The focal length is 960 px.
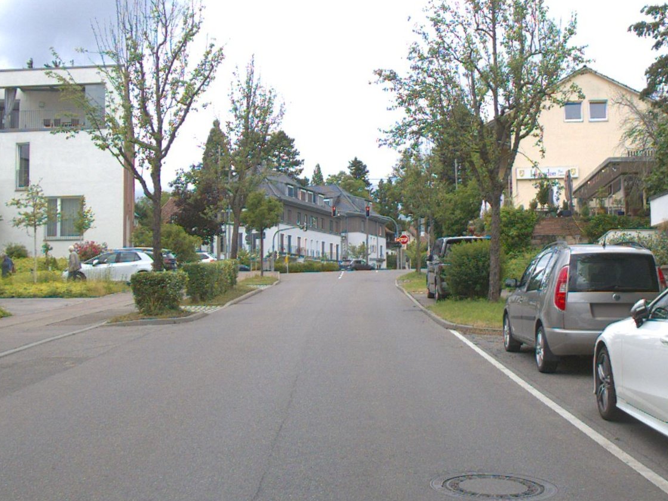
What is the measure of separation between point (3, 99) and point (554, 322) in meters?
52.5

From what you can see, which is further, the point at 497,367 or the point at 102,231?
the point at 102,231

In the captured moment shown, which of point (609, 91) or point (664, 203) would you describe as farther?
point (609, 91)

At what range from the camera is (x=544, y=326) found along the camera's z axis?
12.7 meters

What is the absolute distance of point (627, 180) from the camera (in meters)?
44.2

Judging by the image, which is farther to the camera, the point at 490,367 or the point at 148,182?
the point at 148,182

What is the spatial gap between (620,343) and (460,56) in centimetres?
1494

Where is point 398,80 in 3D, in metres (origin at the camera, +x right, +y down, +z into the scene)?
(1.52, -3.84, 22.68)

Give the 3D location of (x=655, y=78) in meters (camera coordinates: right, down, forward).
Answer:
(7.21, -3.68, 21.33)

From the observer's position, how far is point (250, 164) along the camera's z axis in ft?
132

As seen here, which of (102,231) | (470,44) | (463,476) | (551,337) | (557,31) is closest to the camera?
(463,476)

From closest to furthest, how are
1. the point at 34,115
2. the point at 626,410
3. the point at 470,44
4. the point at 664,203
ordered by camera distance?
the point at 626,410, the point at 470,44, the point at 664,203, the point at 34,115

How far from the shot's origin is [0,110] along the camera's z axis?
193 ft

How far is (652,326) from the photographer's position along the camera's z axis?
308 inches

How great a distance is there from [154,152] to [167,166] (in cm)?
43

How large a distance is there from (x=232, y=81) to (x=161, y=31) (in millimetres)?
16423

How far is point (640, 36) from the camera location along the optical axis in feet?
74.6

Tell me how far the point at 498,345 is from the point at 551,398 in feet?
19.2

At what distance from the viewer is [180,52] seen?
22.3 m

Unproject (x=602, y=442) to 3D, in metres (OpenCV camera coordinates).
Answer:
(2.19, 1.49, 7.80)

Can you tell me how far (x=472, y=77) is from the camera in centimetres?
2400

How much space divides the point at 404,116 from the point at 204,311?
792 cm

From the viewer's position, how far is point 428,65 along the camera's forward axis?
2538 centimetres
